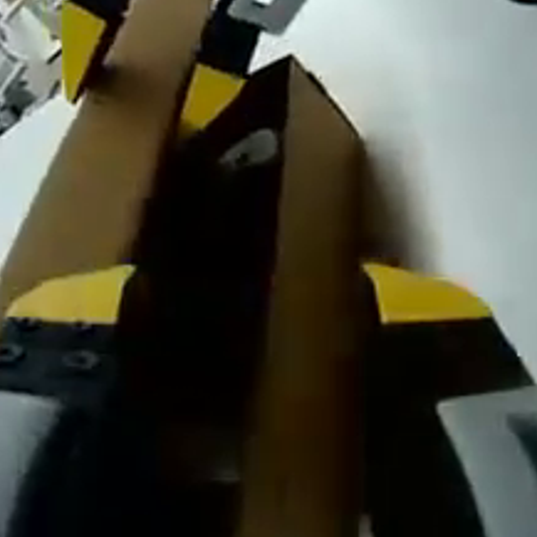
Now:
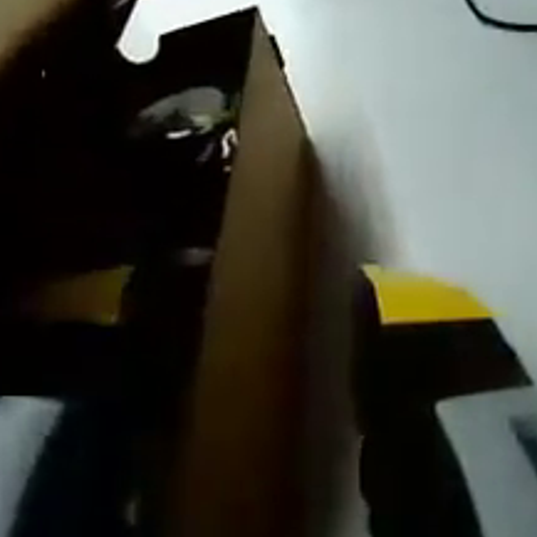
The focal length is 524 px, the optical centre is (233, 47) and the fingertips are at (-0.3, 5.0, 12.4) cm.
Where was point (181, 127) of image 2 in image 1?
[248, 165]
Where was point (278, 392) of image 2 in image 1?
[333, 374]
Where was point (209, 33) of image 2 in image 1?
[260, 81]
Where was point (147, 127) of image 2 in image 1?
[225, 170]
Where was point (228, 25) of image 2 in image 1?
[273, 74]
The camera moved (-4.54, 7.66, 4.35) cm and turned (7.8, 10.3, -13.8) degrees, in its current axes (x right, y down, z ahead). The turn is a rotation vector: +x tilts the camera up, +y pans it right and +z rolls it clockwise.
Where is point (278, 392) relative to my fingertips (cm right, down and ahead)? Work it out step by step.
In image 1: (333, 374)
Lens distortion: large, but it has little effect on this depth
Corrected for the turn = (333, 374) rotated by (-7.8, -10.3, 13.8) degrees = (146, 485)
Shift in x = 146 - 278 = -132 px
Pixels from centre = 146 - 233 = -87 px
Depth = (focal length · move right - pixels from centre · move ahead) / shift = (524 · (-4.54) - (-87) · 4.35) / (-132) = (-2378.96 - (-378.45)) / (-132) = -2000.51 / (-132) = 15.2 cm
Right of the camera ≈ 1.6 cm
Down from the camera ≈ 11.9 cm
Offset = (right, down, depth) - fingertips = (1.6, 11.9, 15.2) - (-0.3, 5.0, 12.4) = (1.9, 6.9, 2.8) cm
Would closing now pinch that exact spot? no
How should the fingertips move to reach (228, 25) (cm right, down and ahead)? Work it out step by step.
In image 1: (273, 74)
Lens distortion: small
Corrected for the turn = (273, 74) rotated by (-7.8, -10.3, 13.8) degrees = (163, 144)
Shift in y = 144 - 25 = 119 px
Pixels from centre = 144 - 47 = 97 px
Depth = (focal length · move down - pixels from centre · move ahead) / shift = (524 · 7.66 - 97 · 4.35) / 119 = (4013.84 - 421.95) / 119 = 3591.89 / 119 = 30.2 cm
Right of the camera = (x - centre x) · depth / focal length = (228 - 233) · 30.2 / 524 = -0.3 cm
Down from the camera = (y - centre y) · depth / focal length = (25 - 47) · 30.2 / 524 = -1.3 cm
Offset = (right, down, depth) - fingertips = (-0.3, -1.3, 30.2) - (-0.3, 5.0, 12.4) = (0.0, -6.3, 17.8) cm
Would closing now pinch that exact spot? no
